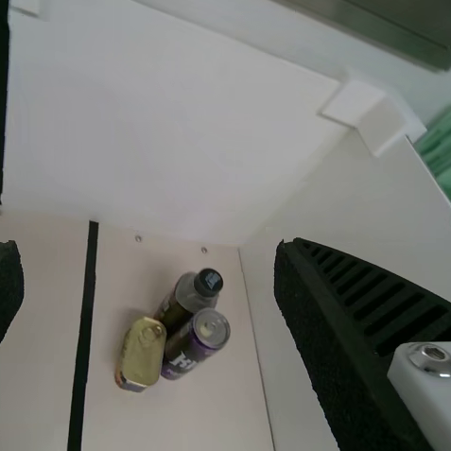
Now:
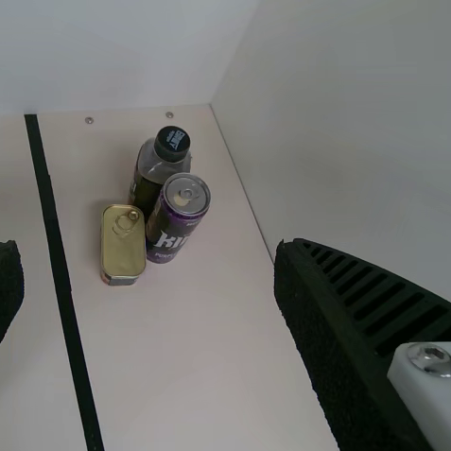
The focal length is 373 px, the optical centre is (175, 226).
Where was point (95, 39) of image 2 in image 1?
[167, 184]
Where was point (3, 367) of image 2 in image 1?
[8, 439]
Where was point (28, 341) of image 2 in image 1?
[37, 420]
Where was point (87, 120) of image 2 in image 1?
[137, 238]
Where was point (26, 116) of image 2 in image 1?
[91, 222]
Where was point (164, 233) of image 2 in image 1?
[183, 354]
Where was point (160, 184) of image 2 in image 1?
[190, 312]
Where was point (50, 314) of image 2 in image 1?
[63, 400]
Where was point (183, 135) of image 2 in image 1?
[219, 279]
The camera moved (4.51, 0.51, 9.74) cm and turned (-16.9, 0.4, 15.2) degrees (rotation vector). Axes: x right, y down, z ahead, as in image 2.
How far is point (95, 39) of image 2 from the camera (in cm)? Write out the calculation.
In image 1: (167, 184)
Lens distortion: small
Without the rotation = (167, 184) rotated by (16.9, -0.4, -15.2) degrees = (137, 71)
Parallax in x = 137 - 95 = 42 px
Pixels from centre = 137 - 175 = -38 px
Depth = (focal length × move right - pixels from centre × move ahead) / parallax = (373 × 4.51 - (-38) × 9.74) / 42 = (1682.23 - (-370.12)) / 42 = 2052.35 / 42 = 48.9 cm
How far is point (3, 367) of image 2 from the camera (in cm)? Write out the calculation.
In image 1: (8, 439)
Lens distortion: small
Without the rotation = (8, 439) rotated by (16.9, -0.4, -15.2) degrees = (66, 343)
Parallax in x = 66 - 3 = 63 px
Pixels from centre = 66 - 175 = -109 px
Depth = (focal length × move right - pixels from centre × move ahead) / parallax = (373 × 4.51 - (-109) × 9.74) / 63 = (1682.23 - (-1061.66)) / 63 = 2743.89 / 63 = 43.6 cm
